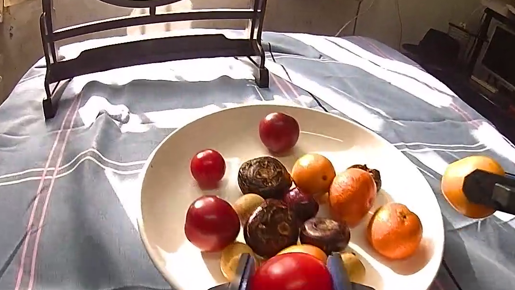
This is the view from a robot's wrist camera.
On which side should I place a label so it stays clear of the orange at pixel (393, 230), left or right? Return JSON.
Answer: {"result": "left"}
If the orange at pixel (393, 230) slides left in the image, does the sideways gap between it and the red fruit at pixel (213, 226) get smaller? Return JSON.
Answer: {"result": "yes"}
